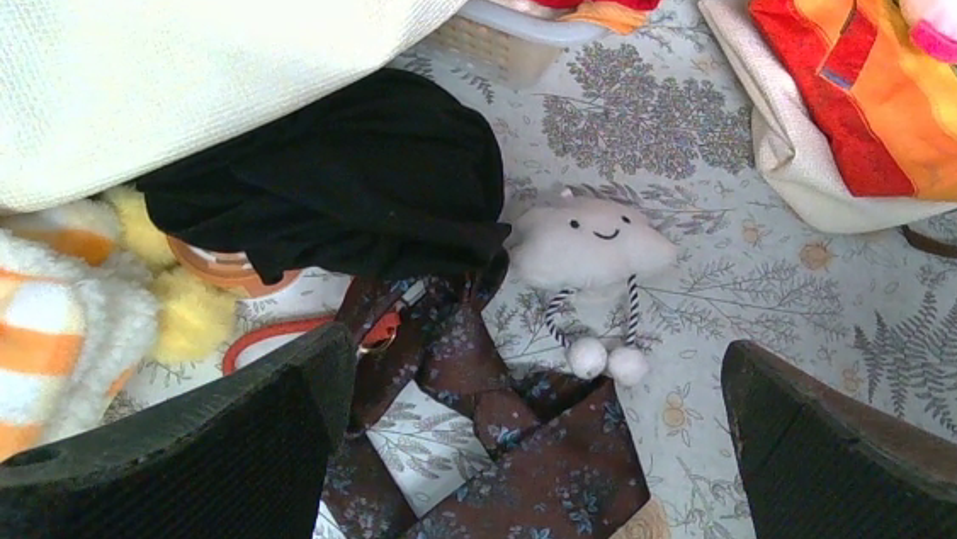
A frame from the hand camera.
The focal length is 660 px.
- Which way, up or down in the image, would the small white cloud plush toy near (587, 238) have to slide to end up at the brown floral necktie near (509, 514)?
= down
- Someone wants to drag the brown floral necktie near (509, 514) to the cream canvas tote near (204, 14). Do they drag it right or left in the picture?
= left
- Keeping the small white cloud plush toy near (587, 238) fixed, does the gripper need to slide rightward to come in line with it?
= Yes
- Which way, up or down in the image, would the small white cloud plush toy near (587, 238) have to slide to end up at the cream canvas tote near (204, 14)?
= up
